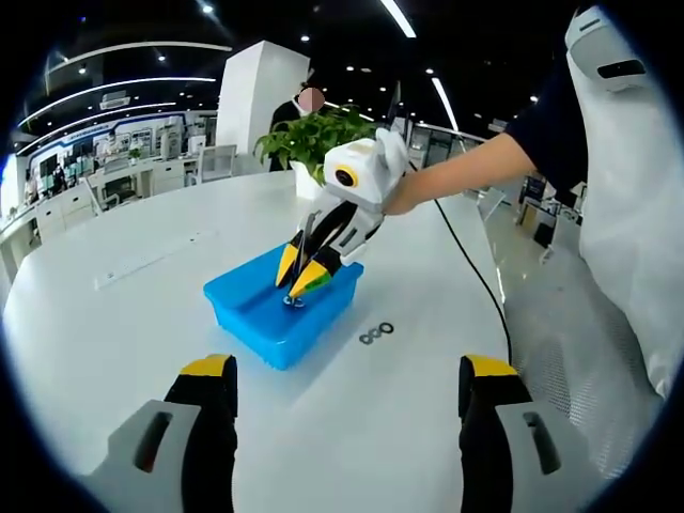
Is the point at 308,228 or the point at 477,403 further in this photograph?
the point at 308,228

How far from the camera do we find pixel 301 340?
0.677 feet

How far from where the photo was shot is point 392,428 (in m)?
0.15

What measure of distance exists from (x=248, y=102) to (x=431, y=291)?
3.41 meters

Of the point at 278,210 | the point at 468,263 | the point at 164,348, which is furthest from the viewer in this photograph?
the point at 278,210

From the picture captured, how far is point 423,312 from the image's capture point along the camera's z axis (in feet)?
1.01

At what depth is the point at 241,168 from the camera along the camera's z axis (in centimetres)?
284.3

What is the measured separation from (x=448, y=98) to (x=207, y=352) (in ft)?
17.49

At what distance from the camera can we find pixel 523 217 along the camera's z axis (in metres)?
4.05

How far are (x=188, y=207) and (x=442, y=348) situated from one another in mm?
746

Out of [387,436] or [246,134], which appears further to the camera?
[246,134]

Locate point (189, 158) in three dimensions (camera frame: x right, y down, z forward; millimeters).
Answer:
(-1841, -1164, 2000)

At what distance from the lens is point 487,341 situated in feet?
0.85

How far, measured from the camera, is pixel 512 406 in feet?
0.17

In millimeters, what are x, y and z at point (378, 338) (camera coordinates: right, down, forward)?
(39, 97, 256)

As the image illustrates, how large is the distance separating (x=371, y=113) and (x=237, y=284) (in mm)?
5502

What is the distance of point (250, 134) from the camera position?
2.63 meters

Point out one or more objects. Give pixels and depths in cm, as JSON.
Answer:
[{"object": "potted plant", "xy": [322, 133], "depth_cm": 59.2}]
